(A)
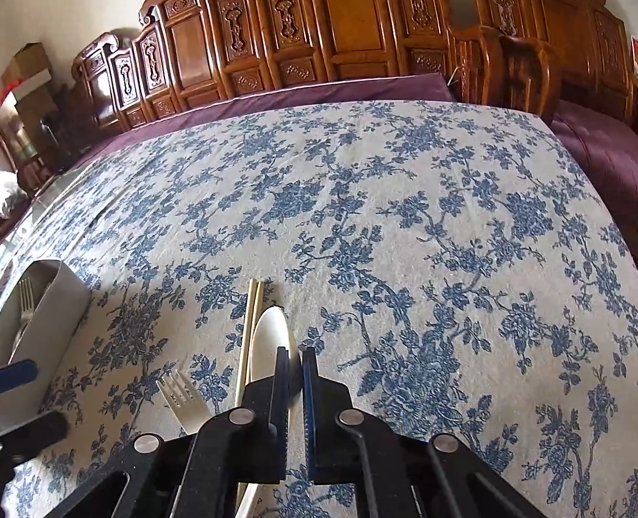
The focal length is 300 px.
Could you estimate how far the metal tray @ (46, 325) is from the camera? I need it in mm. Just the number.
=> 199
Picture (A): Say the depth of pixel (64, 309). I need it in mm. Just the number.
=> 223
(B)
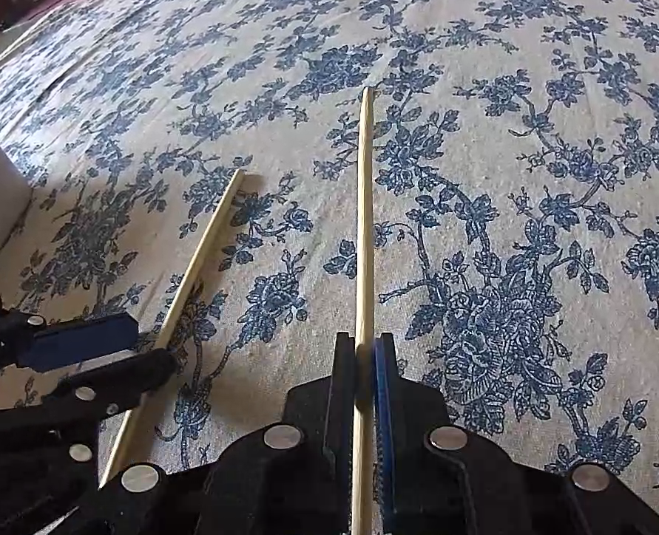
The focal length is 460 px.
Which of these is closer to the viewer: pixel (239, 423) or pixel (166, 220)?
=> pixel (239, 423)
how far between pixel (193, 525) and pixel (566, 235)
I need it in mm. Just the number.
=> 182
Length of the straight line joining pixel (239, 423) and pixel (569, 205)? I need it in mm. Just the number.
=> 174
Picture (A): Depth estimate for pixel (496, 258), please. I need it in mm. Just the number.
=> 207
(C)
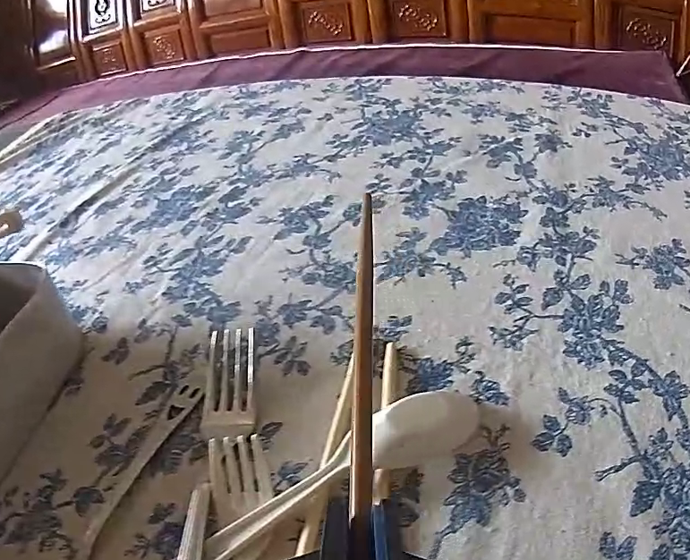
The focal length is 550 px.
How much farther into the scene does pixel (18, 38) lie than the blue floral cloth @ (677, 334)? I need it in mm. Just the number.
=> 1328
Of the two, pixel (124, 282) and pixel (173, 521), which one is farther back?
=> pixel (124, 282)
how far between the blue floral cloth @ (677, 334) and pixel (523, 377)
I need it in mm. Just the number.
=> 88
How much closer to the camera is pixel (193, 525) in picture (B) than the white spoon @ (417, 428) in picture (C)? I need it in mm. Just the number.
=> 132
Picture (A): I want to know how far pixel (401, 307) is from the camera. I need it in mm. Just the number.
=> 195
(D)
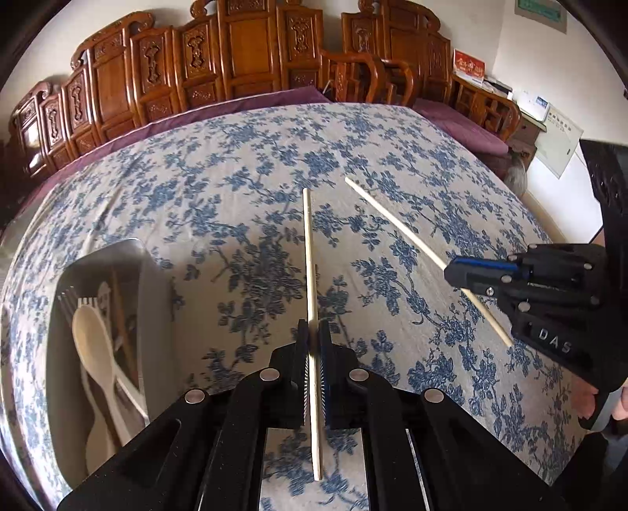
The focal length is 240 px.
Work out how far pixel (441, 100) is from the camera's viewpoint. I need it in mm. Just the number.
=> 1047
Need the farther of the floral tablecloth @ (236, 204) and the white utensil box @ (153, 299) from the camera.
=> floral tablecloth
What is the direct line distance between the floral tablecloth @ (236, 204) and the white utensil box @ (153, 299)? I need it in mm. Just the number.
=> 149
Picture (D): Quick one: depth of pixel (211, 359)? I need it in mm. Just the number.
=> 165
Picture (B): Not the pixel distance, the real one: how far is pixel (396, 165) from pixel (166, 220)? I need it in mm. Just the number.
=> 129
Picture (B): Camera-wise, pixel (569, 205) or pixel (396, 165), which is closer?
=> pixel (569, 205)
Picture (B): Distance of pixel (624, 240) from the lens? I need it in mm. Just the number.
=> 174
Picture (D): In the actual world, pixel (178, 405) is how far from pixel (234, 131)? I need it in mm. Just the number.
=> 455
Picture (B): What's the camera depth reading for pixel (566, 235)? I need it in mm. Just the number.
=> 183
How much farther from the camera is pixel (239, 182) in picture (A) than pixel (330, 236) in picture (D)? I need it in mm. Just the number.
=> 108
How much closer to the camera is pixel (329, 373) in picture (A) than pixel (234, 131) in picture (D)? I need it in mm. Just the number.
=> 212
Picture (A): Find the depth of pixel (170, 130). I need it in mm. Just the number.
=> 1002
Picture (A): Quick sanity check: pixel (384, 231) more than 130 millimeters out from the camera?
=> Yes.
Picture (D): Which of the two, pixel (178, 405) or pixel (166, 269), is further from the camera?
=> pixel (166, 269)
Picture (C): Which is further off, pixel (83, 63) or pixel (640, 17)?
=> pixel (83, 63)
